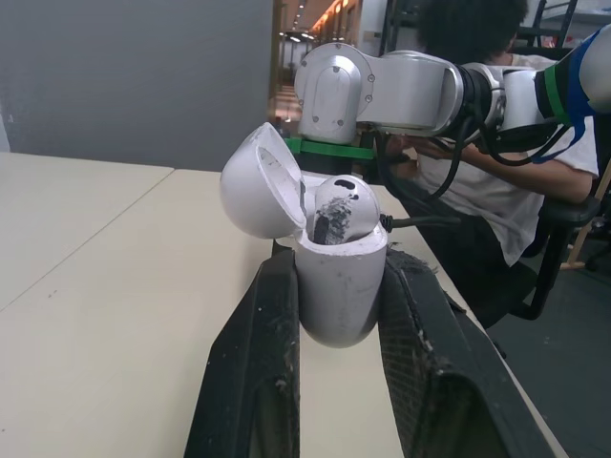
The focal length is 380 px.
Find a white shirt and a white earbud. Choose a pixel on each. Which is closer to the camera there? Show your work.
White shirt: pixel (510, 209), depth ≈ 97.3 cm
White earbud: pixel (347, 217), depth ≈ 7.9 cm
Compare the depths: 7.9 < 97.3
Closer: white earbud
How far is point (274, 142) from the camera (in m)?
0.09
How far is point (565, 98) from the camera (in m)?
0.29
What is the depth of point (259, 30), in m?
0.70
